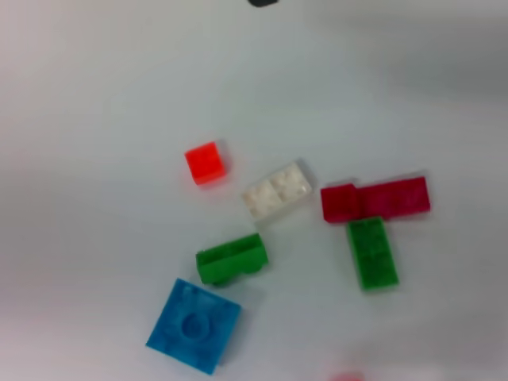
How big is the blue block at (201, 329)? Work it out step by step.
Actual size ≈ 3.2 cm
Opposite edges: (162, 311), (227, 341)
Size in the image = √((227 - 162)² + (341 - 311)²) = 72 px
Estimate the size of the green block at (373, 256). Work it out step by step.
Actual size ≈ 3.2 cm
Opposite edges: (363, 219), (381, 287)
Size in the image = √((381 - 363)² + (287 - 219)²) = 70 px
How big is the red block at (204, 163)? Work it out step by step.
Actual size ≈ 1.8 cm
Opposite edges: (198, 146), (211, 180)
Size in the image = √((211 - 198)² + (180 - 146)²) = 36 px
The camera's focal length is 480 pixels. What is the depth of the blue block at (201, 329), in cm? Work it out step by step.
Distance from the camera = focal length × actual size / size in the image = 480 × 3.2 / 72 = 21.3 cm
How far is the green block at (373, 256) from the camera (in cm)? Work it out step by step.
Distance from the camera = focal length × actual size / size in the image = 480 × 3.2 / 70 = 21.9 cm
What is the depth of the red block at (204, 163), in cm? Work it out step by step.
Distance from the camera = focal length × actual size / size in the image = 480 × 1.8 / 36 = 24.0 cm
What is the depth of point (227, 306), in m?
0.218
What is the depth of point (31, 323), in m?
0.228
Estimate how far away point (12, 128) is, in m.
0.258
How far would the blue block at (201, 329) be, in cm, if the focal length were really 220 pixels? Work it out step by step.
Distance from the camera = focal length × actual size / size in the image = 220 × 3.2 / 72 = 9.8 cm
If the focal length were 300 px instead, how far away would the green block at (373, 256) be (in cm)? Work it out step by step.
Distance from the camera = focal length × actual size / size in the image = 300 × 3.2 / 70 = 13.7 cm
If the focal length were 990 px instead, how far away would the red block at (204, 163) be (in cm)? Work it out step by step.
Distance from the camera = focal length × actual size / size in the image = 990 × 1.8 / 36 = 49.5 cm
